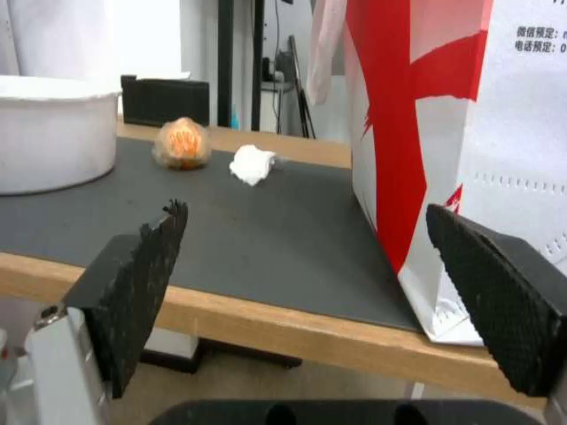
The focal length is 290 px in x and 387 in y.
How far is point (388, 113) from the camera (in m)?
0.232
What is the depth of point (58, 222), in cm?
31.1
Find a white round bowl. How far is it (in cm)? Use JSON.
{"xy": [54, 133], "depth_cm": 34.3}
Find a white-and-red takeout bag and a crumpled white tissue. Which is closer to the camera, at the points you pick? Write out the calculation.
White-and-red takeout bag: at (473, 118), depth ≈ 18.0 cm
Crumpled white tissue: at (252, 164), depth ≈ 49.7 cm
Compare the depths: 18.0 < 49.7
Closer to the camera: white-and-red takeout bag
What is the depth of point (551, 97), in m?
0.173
